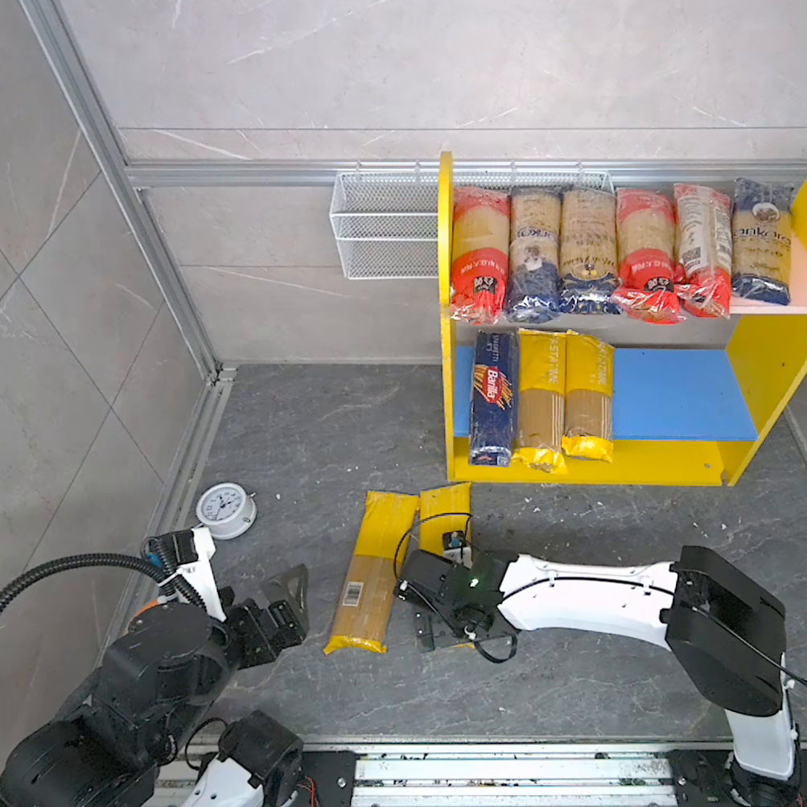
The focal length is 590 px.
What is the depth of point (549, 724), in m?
0.80
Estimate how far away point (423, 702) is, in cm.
81.9
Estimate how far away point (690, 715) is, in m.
0.81
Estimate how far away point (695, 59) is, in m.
0.82
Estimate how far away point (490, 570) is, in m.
0.63
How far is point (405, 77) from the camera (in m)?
0.83
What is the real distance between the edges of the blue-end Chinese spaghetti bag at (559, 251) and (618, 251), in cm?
7.5
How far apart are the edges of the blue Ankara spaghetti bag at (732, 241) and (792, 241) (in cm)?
7.9
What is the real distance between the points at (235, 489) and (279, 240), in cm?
44.3
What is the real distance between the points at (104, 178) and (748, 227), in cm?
95.5
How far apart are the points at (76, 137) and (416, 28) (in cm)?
51.9
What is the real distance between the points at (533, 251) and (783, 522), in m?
0.66
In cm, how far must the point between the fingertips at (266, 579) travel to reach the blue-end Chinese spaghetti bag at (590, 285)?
50.2
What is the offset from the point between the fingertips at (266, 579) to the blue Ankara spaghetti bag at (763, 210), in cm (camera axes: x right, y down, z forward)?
63.4, -46.6, 18.0
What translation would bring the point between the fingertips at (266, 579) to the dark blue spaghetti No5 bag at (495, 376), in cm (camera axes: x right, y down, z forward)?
26.7, -24.2, 31.9
